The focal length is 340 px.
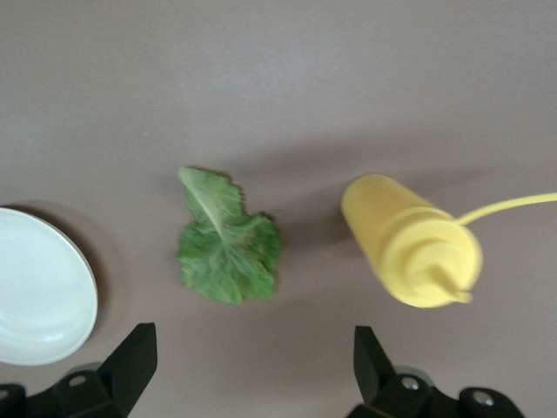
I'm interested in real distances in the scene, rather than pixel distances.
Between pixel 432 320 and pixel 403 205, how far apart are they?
0.772 ft

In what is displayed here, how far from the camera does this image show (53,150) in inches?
14.21

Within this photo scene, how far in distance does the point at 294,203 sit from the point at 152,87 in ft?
0.622

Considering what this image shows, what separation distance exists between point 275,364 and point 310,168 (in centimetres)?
25.5

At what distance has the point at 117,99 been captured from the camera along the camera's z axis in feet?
1.133

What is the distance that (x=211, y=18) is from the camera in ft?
1.059

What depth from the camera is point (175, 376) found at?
17.29 inches

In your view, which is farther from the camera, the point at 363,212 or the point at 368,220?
the point at 363,212

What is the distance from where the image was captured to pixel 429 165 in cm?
35.5

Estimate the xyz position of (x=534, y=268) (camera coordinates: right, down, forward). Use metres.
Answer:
(0.294, 0.067, 0.386)

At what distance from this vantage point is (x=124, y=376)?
119mm

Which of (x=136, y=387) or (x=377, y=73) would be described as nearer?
(x=136, y=387)

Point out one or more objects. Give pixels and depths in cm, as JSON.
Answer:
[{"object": "yellow squeeze bottle", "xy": [414, 252], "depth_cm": 20.2}, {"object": "lettuce", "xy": [227, 246], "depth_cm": 36.5}]

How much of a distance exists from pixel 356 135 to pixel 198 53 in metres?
0.178

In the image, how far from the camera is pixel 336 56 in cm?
32.9

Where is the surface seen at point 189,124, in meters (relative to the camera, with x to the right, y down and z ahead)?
(-0.095, -0.090, 0.350)

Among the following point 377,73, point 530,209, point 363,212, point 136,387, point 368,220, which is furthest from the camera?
point 530,209

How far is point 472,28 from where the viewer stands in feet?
1.046
